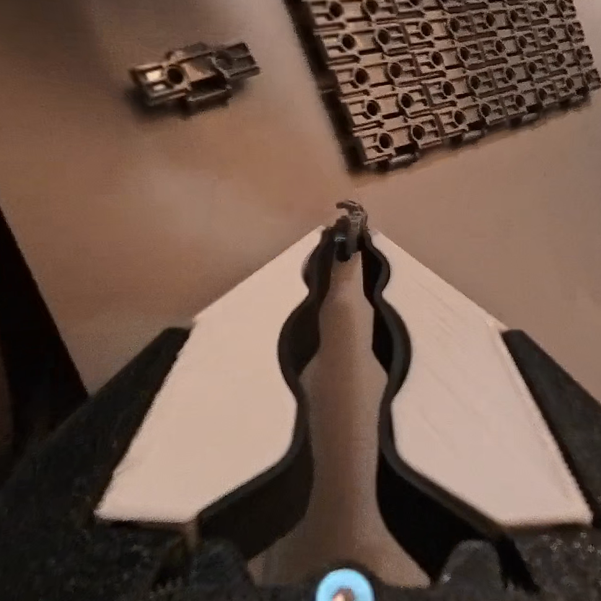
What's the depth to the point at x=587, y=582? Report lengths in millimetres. 55 mm
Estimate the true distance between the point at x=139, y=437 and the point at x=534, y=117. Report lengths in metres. 0.214 m
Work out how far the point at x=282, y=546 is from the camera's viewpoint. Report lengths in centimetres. 15.2 cm
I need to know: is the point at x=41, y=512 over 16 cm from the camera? no
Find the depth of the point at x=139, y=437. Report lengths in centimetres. 7.8 cm
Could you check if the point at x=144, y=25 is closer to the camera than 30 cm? yes
